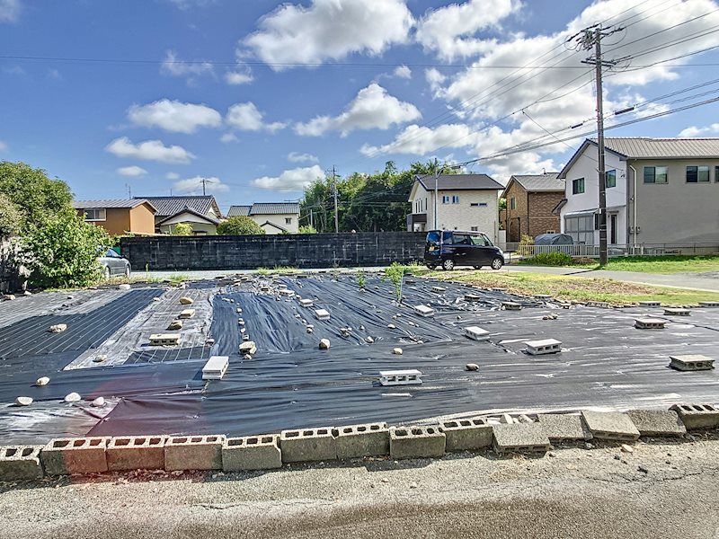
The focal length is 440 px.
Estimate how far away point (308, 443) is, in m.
2.54
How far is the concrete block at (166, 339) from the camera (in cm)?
508.2
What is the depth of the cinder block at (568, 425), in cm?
279.3
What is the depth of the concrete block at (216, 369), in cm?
386.9
